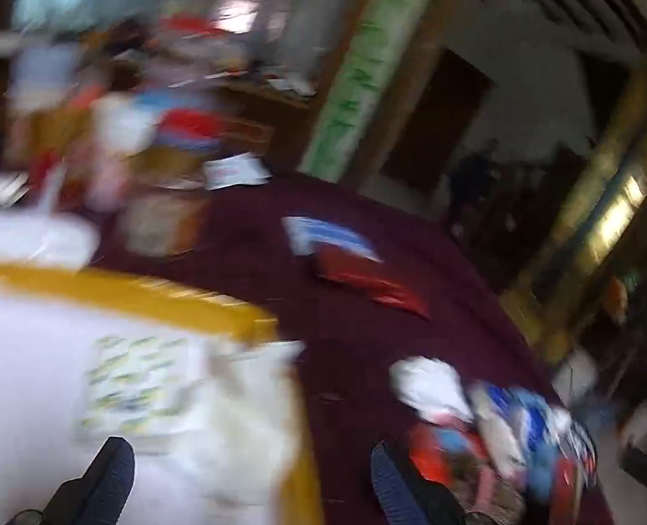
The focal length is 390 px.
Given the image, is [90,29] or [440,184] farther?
[440,184]

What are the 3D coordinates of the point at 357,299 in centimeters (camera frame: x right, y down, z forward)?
(4.0, 4.2, 44.7)

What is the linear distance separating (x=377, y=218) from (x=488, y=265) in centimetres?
273.5

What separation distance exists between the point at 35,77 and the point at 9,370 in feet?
0.998

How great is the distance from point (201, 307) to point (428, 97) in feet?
16.262

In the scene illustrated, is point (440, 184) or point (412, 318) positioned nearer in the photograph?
point (412, 318)

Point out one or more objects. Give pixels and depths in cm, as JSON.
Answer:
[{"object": "patterned tissue pack", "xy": [134, 390], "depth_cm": 18.8}, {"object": "yellow-rimmed white tray", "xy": [147, 290], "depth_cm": 24.5}, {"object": "crumpled white cloth", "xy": [253, 440], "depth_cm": 19.4}]

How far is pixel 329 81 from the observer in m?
1.188

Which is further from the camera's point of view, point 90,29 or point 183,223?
point 90,29

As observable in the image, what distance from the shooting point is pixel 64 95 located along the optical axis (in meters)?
0.304

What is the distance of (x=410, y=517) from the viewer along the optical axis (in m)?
0.077

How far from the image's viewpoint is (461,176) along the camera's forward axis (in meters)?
3.204

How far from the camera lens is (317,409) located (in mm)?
275

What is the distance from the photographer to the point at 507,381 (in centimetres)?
47.1

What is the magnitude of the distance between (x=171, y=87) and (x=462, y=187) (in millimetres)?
3182

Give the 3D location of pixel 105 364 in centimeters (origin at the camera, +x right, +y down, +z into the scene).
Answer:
(-12.6, 5.7, 19.1)

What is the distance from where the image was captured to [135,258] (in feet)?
1.060

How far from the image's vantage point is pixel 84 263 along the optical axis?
0.945 feet
